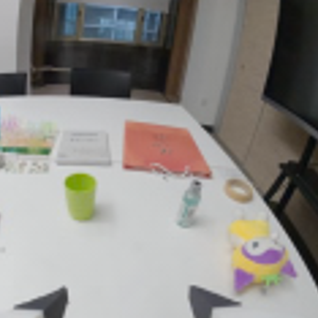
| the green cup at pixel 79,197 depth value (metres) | 0.46 |
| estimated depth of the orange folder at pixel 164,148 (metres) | 0.88 |
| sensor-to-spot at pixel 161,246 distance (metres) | 0.49 |
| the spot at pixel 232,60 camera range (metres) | 2.67 |
